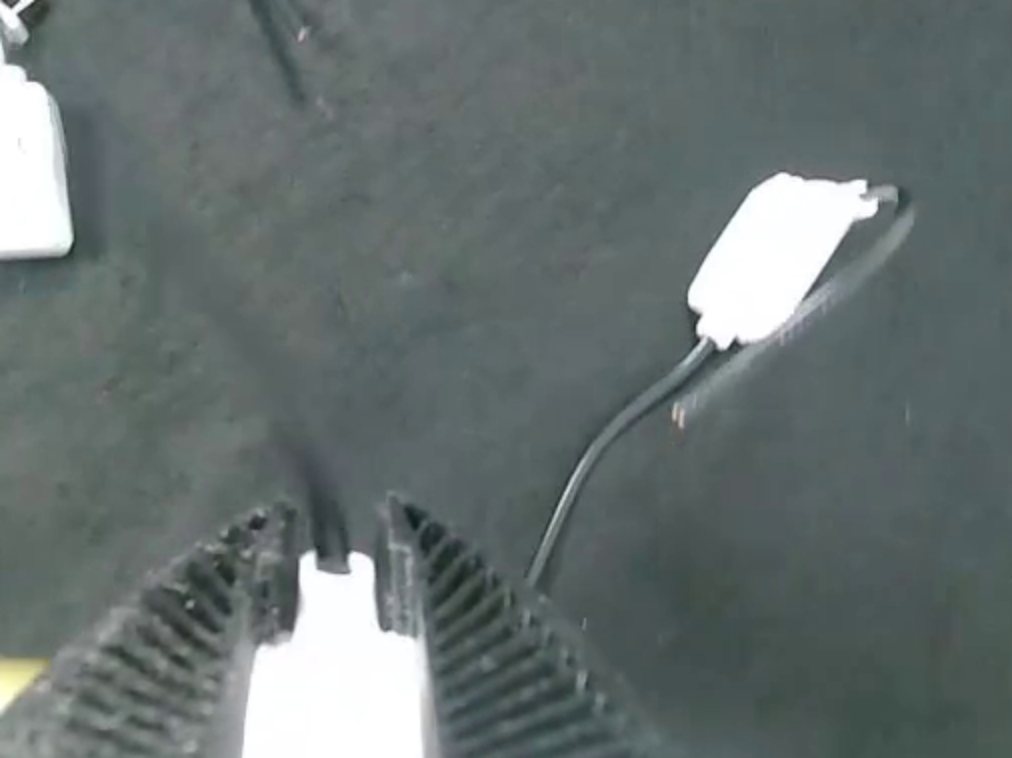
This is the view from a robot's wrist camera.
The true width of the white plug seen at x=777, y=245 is 34 mm.
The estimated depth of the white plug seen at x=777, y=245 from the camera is 294 mm.
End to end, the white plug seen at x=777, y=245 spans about 70 mm.
